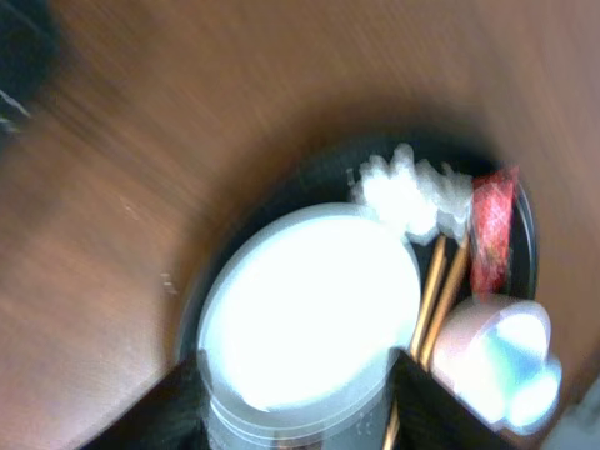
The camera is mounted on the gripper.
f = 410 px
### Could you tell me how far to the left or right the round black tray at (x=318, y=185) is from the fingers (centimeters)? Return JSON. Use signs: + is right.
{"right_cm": 1.2}

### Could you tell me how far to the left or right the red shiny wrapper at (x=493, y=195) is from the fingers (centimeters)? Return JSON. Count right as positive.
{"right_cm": 15.8}

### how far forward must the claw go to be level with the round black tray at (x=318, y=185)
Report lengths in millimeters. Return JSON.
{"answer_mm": 205}

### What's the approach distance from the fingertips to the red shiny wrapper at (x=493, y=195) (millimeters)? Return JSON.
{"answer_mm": 241}

